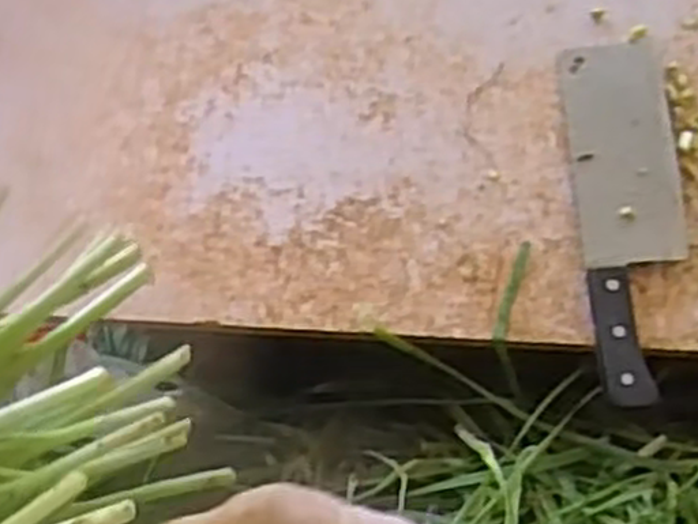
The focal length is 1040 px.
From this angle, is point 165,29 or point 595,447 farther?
point 165,29

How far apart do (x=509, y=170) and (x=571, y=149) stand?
4.4 centimetres

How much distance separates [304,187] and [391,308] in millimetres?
104

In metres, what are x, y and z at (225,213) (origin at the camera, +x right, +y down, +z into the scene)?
(-0.082, -0.032, 0.693)

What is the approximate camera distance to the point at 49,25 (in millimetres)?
748

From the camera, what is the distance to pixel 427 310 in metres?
0.665

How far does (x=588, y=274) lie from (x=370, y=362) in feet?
0.582

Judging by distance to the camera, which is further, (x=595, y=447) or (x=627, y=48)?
(x=627, y=48)

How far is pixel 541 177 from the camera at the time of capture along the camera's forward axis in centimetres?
70.4

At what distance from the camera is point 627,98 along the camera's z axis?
0.725m

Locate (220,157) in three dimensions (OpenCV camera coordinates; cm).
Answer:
(-8.8, -7.0, 71.1)

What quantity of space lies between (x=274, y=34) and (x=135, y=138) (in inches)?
4.90

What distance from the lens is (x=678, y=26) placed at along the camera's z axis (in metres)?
0.756

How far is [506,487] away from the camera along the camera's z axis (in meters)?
0.621

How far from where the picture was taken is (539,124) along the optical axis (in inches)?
28.45

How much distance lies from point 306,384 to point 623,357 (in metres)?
0.248

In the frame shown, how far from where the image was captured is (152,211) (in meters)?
0.690

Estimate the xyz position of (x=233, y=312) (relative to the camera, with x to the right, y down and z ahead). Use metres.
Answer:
(-0.074, 0.033, 0.664)

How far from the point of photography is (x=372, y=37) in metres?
0.749

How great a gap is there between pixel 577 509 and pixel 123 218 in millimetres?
344
